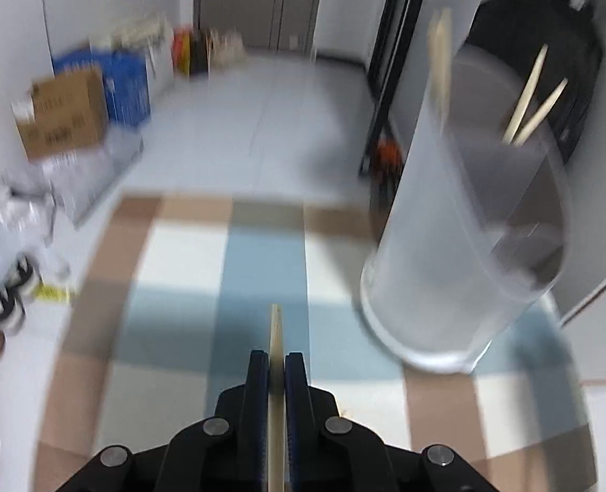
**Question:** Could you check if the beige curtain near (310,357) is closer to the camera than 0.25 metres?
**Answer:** Beige curtain not found.

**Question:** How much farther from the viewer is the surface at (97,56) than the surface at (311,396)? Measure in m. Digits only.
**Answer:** 0.72

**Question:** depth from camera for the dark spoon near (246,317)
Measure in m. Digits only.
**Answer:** Dark spoon not visible.

